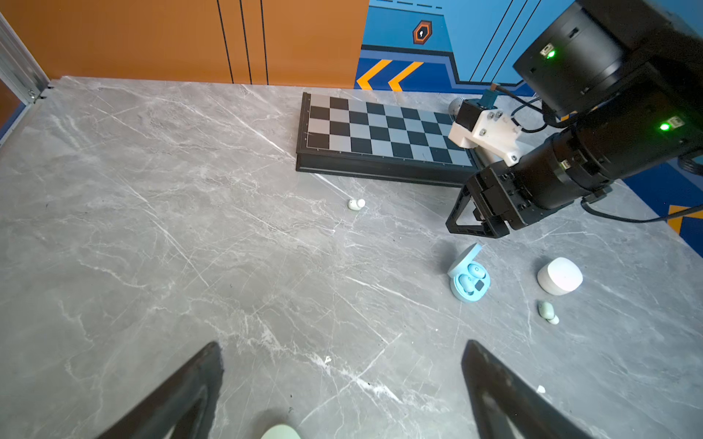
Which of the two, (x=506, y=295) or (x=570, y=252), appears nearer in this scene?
(x=506, y=295)

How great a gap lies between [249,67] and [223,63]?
0.050 m

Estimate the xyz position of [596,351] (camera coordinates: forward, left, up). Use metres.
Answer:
(0.320, -0.330, -0.166)

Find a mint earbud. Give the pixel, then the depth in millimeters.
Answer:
(546, 311), 327 millimeters

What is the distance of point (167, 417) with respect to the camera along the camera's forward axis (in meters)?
0.064

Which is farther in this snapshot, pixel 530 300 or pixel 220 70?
pixel 220 70

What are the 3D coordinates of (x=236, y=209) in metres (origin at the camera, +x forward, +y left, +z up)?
(0.349, 0.150, 0.007)

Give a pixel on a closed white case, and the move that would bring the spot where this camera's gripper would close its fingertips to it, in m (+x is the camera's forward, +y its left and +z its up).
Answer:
[559,275], offset (0.249, -0.303, -0.028)

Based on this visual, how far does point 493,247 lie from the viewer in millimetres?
385

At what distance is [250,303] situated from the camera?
0.285 meters

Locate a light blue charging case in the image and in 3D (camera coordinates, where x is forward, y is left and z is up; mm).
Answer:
(469,278), at (319, -165, -78)

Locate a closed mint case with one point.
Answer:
(281, 430)

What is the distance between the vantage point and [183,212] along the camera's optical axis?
1.098 ft

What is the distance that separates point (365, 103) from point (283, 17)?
0.215 metres

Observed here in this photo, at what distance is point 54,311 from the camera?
251 millimetres

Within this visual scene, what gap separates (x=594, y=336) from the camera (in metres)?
0.330

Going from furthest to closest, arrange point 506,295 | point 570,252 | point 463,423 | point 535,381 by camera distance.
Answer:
point 570,252, point 506,295, point 535,381, point 463,423

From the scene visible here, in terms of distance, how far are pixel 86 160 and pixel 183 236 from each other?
197 mm

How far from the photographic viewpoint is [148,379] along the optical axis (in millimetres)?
234

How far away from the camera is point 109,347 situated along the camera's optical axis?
0.242 metres

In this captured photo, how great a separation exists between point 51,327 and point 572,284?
0.614m
